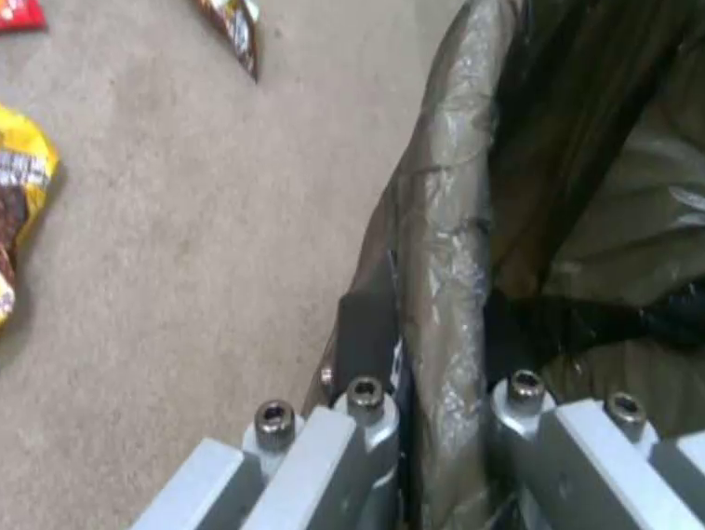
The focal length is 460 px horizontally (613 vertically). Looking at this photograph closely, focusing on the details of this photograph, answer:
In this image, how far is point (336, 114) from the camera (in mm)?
597

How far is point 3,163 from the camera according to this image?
37.3 cm

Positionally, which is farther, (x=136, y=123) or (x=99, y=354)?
(x=136, y=123)

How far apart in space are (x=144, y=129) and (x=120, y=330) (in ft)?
0.578

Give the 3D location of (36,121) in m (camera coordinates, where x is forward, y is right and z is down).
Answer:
(0.438, -0.301, -0.102)

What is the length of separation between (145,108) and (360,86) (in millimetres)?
283

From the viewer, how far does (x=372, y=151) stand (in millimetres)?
592

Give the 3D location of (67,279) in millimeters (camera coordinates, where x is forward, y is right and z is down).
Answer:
(385, -240, 10)

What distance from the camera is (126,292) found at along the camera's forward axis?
0.397 metres

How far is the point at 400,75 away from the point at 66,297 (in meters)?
0.490

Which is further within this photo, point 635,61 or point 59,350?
point 59,350

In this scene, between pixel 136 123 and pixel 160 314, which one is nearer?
pixel 160 314

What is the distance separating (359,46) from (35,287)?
479 mm

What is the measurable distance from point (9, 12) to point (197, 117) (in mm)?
195

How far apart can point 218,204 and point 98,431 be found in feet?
0.646

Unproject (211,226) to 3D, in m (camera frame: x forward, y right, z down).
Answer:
(0.456, -0.139, -0.028)

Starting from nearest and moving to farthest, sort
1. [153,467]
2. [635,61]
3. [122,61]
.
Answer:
[635,61] < [153,467] < [122,61]

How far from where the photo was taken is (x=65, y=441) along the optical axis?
0.334 m

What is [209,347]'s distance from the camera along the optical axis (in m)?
0.401

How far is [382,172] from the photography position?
583mm

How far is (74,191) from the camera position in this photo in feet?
1.383

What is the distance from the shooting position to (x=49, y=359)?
0.354m

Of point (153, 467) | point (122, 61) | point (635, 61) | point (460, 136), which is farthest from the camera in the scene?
point (122, 61)
